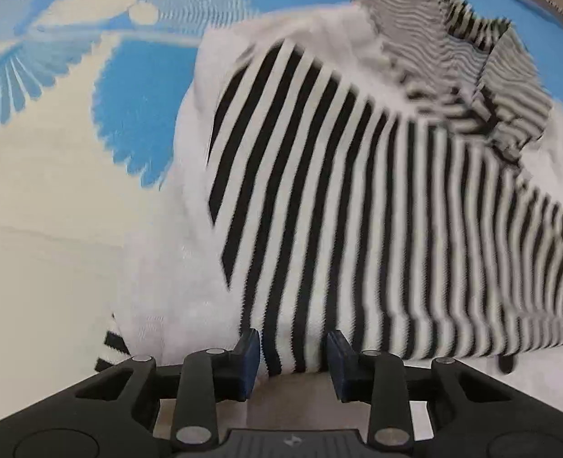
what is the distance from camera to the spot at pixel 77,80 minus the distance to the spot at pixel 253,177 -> The spot at pixel 77,80 sits 4.9 centimeters further back.
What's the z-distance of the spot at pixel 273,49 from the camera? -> Looks like 22.9 centimeters.
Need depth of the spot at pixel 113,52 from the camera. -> 27.2 centimeters, roughly.
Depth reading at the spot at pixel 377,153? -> Roughly 22.6 centimeters from the viewpoint.
